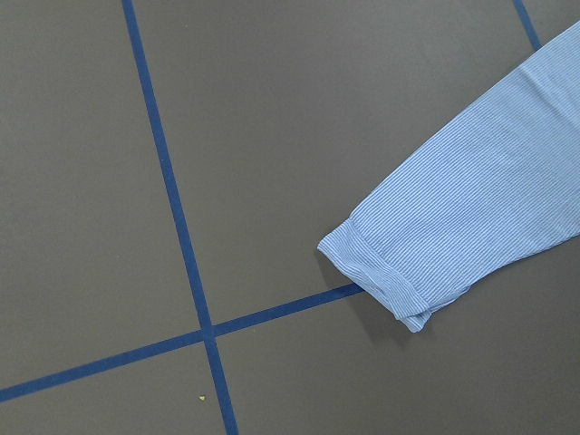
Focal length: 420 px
**From the camera, how far is the surface at (326, 341)? [centimeters] Answer in JSON.**
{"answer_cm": 37.1}

**Quick one: depth of the surface at (16, 81)? [centimeters] Answer in JSON.**
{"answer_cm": 39.8}

**how far away is the surface at (534, 236) from the camera in this shot
[centimeters] Answer in JSON.**
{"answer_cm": 39.8}

**How far is the surface at (510, 301) from where the picture was taken? [centimeters] Answer in JSON.**
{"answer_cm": 38.7}

